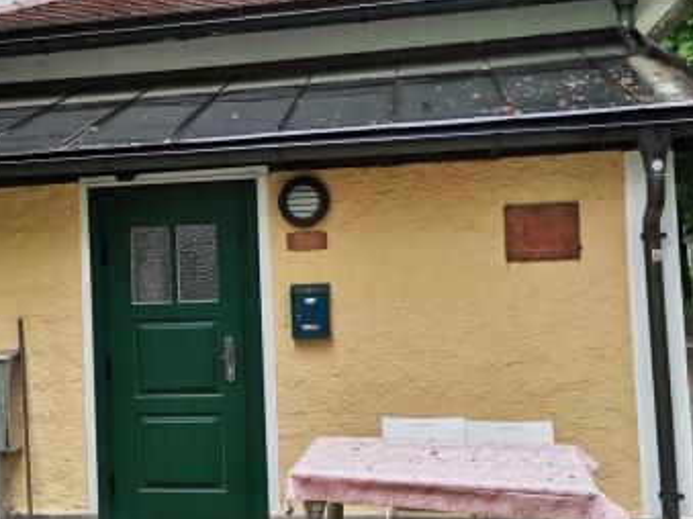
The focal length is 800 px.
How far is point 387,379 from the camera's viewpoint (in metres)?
5.11

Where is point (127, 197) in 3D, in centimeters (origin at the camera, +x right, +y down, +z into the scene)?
(-149, -43, 529)

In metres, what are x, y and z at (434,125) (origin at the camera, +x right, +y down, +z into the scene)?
(0.49, -0.77, 4.65)

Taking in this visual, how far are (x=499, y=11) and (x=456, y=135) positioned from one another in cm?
180

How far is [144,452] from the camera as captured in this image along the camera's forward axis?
5298 mm

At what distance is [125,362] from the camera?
17.4 ft

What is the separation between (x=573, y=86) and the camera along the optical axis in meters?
5.11

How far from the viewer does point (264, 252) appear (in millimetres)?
5183

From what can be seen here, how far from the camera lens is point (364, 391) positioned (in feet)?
16.8

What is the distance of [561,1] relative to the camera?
5.81m

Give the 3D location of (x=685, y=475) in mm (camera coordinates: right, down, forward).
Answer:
(1937, 1243, 4879)

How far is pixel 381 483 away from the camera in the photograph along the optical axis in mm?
3827

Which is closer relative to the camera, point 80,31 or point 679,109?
point 679,109

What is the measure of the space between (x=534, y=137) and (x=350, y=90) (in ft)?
4.89

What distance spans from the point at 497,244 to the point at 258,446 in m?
2.01

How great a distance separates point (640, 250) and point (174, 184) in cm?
294

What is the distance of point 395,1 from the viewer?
5.72 meters

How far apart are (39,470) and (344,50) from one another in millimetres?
3771

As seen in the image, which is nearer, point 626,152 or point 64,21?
point 626,152

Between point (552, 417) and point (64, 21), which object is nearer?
point (552, 417)

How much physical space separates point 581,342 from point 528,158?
116cm
